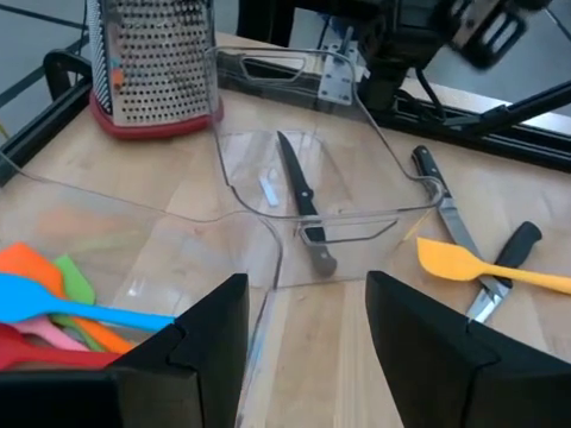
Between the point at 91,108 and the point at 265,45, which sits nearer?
the point at 91,108

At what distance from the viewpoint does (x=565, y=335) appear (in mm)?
363

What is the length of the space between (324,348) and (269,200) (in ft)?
0.551

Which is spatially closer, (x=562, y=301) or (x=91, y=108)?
(x=562, y=301)

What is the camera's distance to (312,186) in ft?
1.456

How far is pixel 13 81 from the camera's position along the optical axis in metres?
1.958

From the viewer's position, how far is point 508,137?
56.4 cm

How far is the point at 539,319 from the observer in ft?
1.215

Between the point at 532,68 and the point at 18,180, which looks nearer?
the point at 18,180

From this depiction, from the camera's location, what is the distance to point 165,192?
1.304 ft

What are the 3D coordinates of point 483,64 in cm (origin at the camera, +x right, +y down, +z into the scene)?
(13.8, -10.5, 27.5)

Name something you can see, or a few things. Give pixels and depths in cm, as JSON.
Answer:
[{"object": "black-handled knife", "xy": [297, 192], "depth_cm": 42.3}]

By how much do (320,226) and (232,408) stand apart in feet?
0.663

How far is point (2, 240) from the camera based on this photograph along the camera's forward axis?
32.3cm

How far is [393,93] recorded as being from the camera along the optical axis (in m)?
0.535

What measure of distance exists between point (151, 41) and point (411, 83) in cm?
43.0

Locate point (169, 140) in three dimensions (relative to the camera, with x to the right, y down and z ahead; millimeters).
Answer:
(-139, -87, 453)

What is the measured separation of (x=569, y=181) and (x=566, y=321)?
253 millimetres
